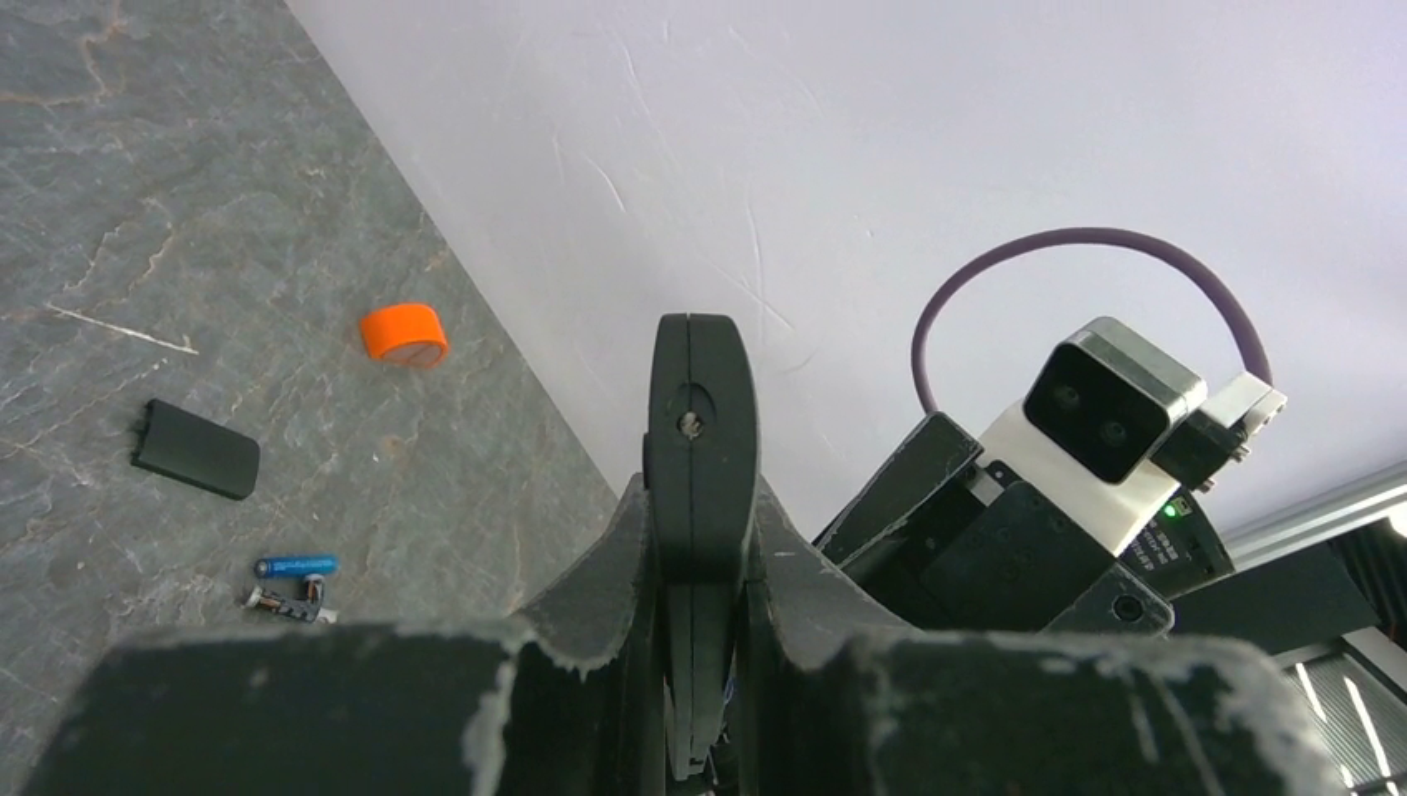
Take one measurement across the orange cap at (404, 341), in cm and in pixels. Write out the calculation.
Real span ≈ 4.7 cm
Opposite edges: (404, 304), (404, 365)
Span in pixels = 365 - 304 = 61 px
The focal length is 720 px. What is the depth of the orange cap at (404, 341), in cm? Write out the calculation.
Distance = focal length × real span / span in pixels = 720 × 4.7 / 61 = 55.5 cm
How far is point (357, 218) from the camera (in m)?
0.59
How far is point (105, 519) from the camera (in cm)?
31.2
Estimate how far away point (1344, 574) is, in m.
0.84
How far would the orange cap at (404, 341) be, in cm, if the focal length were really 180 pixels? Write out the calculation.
Distance = focal length × real span / span in pixels = 180 × 4.7 / 61 = 13.9 cm
